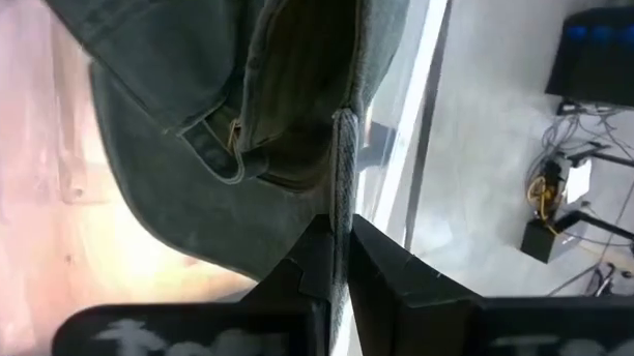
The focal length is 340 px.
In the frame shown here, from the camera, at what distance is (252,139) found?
0.14 metres

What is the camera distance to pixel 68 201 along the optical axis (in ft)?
0.78

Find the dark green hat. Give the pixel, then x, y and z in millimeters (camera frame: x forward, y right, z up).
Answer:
(342, 168), at (88, 6, 3)

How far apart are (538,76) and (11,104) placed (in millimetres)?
2434

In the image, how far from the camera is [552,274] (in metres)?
3.23

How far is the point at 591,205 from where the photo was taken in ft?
8.73

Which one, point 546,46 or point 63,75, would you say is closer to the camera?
point 63,75

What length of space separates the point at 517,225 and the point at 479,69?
1.39 m

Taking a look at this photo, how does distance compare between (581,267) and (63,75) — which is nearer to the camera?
(63,75)

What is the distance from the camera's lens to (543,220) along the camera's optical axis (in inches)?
96.49

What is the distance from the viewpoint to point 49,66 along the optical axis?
206 mm

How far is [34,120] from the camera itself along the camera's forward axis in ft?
0.69

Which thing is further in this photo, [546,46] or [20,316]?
[546,46]

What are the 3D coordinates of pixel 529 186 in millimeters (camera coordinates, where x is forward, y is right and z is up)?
(2426, 1527, -63)

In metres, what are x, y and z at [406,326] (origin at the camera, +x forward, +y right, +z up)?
(0.056, 0.015, -0.024)

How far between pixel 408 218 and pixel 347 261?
5.957 ft

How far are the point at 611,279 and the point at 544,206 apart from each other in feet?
7.69

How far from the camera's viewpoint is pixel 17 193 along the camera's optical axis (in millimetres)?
219
